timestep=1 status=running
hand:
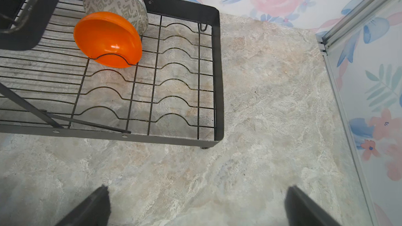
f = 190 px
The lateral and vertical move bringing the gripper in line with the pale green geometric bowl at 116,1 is 13.9 centimeters to the left and 7.3 centimeters up.
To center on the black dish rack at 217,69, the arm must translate right.
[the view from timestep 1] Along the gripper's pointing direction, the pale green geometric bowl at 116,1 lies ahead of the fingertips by 30.1 centimeters.
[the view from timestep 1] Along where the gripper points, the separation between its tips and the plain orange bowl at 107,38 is 29.4 centimeters.
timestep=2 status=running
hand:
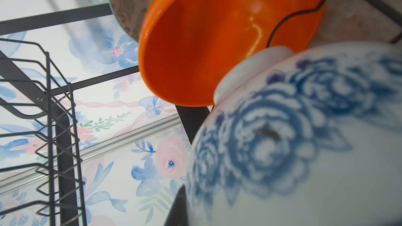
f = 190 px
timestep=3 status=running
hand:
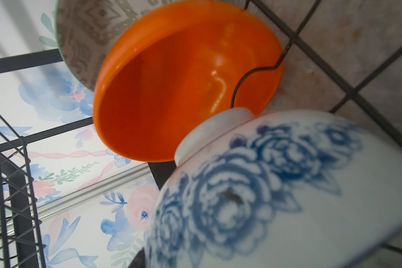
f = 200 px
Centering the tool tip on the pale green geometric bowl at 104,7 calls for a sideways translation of 6.8 centimeters to the left.
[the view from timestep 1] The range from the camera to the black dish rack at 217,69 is 37.7 centimeters.
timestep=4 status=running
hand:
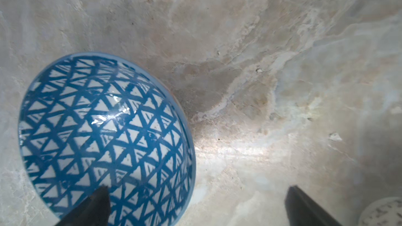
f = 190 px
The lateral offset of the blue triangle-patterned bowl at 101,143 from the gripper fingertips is 7.9 centimeters to the left.
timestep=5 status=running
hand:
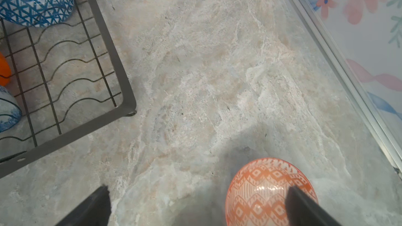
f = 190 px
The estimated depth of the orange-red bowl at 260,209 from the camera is 26.5 centimeters.
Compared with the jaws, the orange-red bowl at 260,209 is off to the right.
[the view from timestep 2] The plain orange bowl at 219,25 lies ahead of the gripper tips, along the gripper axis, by 7.7 centimeters.
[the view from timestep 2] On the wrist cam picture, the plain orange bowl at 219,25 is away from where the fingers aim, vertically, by 6.7 centimeters up.
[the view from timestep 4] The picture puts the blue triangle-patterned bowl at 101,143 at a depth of 15.8 centimeters.
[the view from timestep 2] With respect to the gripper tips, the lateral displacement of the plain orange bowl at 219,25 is 1.8 centimeters to the right.
